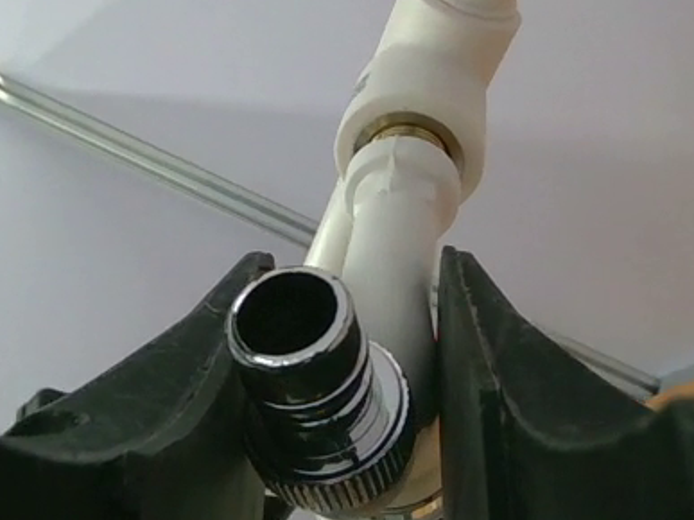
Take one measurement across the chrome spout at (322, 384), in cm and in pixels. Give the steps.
Physical size ≈ 3.6 cm
Edges: (301, 267), (347, 514)
Size in the image = √((347 - 301)² + (514 - 267)²) = 251 px
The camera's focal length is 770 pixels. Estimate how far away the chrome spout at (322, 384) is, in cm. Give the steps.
Depth = focal length · physical size / size in the image = 770 · 3.6 / 251 = 11.0 cm
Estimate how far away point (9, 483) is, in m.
0.036
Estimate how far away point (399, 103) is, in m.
0.179
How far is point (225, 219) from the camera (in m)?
0.981
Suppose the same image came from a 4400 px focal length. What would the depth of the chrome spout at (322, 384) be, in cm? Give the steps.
Depth = focal length · physical size / size in the image = 4400 · 3.6 / 251 = 63.1 cm
